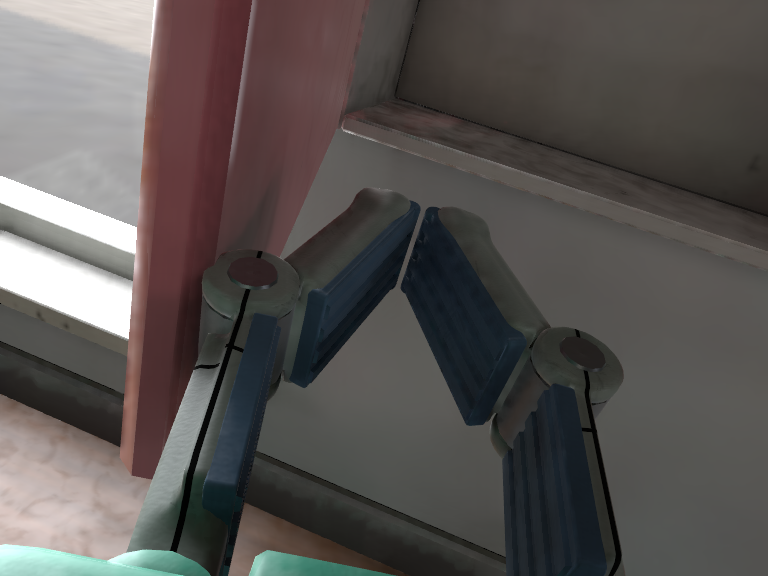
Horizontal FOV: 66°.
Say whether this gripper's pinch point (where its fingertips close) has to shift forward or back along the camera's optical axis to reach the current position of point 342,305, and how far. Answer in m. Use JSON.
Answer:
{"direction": "back", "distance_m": 0.023}

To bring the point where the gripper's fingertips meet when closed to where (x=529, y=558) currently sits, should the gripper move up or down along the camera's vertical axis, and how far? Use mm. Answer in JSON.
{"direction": "down", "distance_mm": 42}

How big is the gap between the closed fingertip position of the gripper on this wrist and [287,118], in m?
0.04

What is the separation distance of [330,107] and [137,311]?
20.2 cm

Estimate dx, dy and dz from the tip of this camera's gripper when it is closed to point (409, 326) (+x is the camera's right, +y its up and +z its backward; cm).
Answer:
(2.1, -4.5, -48.6)

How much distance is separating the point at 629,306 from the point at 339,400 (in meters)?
0.33

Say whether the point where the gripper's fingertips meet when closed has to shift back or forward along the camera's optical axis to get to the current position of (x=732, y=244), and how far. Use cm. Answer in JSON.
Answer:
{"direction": "forward", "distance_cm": 24.1}

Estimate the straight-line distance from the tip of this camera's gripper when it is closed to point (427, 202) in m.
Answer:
0.44

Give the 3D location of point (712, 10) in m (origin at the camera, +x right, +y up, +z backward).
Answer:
(0.240, 0.203, -0.432)

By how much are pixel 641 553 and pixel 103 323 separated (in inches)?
25.86

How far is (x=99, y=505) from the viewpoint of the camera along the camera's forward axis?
2.035 ft

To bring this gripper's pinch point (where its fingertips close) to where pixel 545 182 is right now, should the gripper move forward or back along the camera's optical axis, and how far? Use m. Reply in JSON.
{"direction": "forward", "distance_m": 0.259}

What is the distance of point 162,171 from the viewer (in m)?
0.08

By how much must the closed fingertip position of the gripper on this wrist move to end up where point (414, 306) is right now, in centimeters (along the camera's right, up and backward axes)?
(0.1, -0.9, -0.3)

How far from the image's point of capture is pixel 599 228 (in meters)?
0.52

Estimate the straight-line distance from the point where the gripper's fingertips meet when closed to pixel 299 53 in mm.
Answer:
52

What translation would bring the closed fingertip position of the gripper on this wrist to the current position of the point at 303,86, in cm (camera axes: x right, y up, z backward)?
(-2.6, 4.6, -2.4)

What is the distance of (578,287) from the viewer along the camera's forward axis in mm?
548

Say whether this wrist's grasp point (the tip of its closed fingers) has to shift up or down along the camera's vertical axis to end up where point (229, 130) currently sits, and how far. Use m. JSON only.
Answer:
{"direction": "up", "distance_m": 0.017}

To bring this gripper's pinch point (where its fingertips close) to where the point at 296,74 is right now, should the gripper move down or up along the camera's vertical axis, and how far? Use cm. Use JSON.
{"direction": "up", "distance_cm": 4.3}
